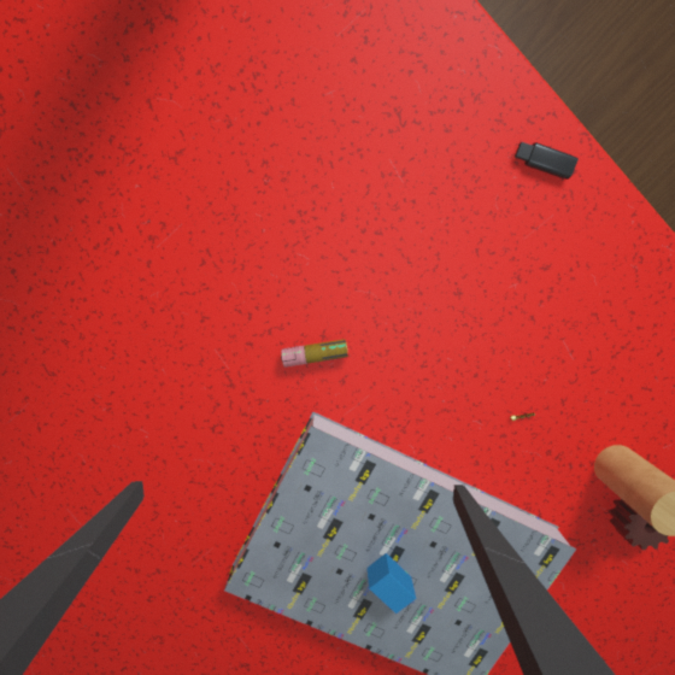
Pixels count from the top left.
Q: How far off is the book at <371, 517> from whoever took this picture?
A: Maybe 34.3 centimeters.
Q: Depth reading at the battery at <315, 352>?
A: Approximately 32.9 centimeters.
Q: Camera-to-cylinder at <639, 486> range?
A: The cylinder at <639, 486> sits about 31.6 centimeters away.
Q: distance camera the gear at <634, 527>
A: It's about 35.6 centimeters away.
Q: Looking at this photo, what's the depth of the plug at <547, 159>?
A: About 30.7 centimeters.
Q: What is the distance between the camera and the block at <391, 583>?
A: I'd say 33.0 centimeters.
Q: What is the depth value of the spot at pixel <562, 509>?
A: About 37.5 centimeters from the camera.
